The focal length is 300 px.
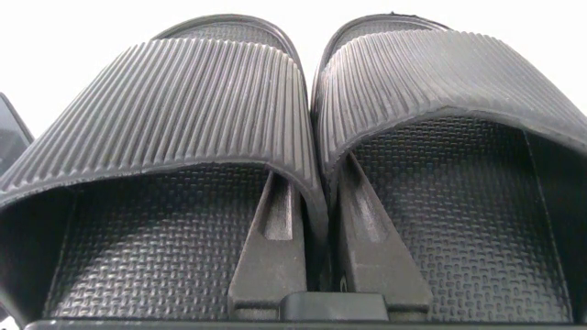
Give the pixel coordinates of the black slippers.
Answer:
(211, 101)

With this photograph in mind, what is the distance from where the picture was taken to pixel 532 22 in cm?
35.7
